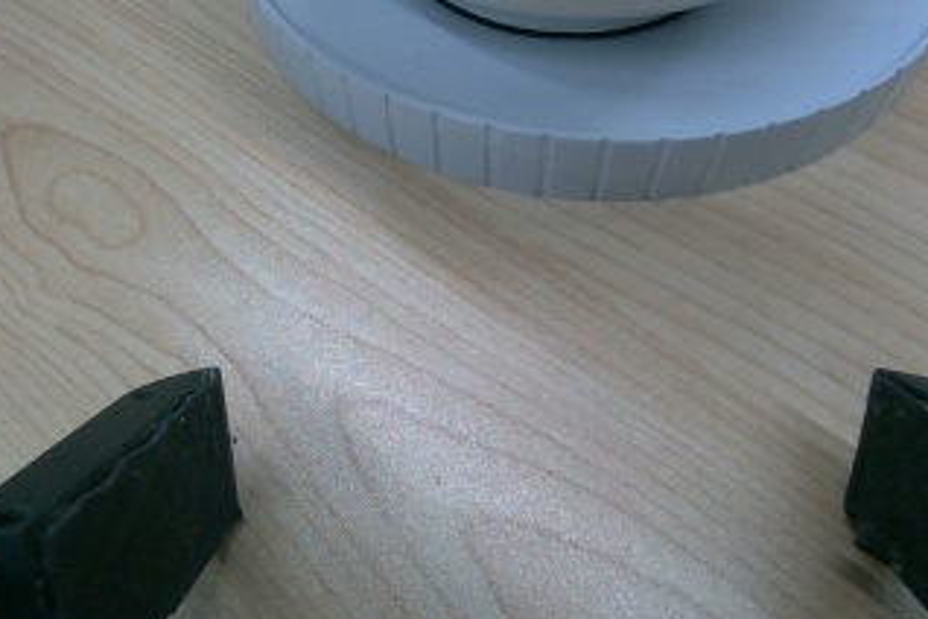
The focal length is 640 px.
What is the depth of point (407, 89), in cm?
11.6
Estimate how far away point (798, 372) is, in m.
0.105
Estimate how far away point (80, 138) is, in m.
0.130
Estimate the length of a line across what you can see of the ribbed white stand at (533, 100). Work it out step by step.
True size ~ 11.7 cm
Edge pixels: (310, 100), (894, 100)
Apparent size = 894 - 310 = 584 px
